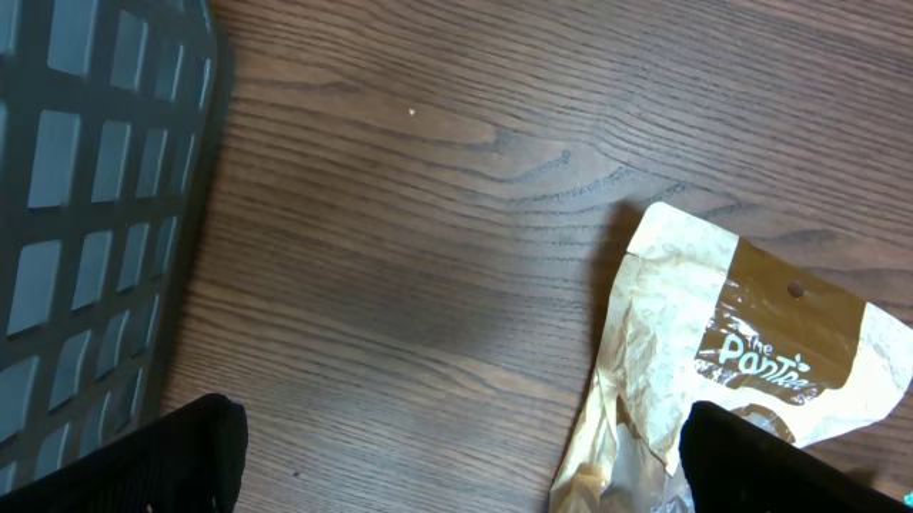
Query: Should the arm shift up or down, in the image from its camera, to be aimed at the grey basket near (111, 61)?
Result: Move up in the image.
Query: Please say whether the grey basket near (111, 61) lies to the right of the robot's hand. (yes/no)
Result: No.
Query: Give the along-axis distance from the fingertip plane to the grey basket near (111, 61).
Result: Estimated 3.0 in.
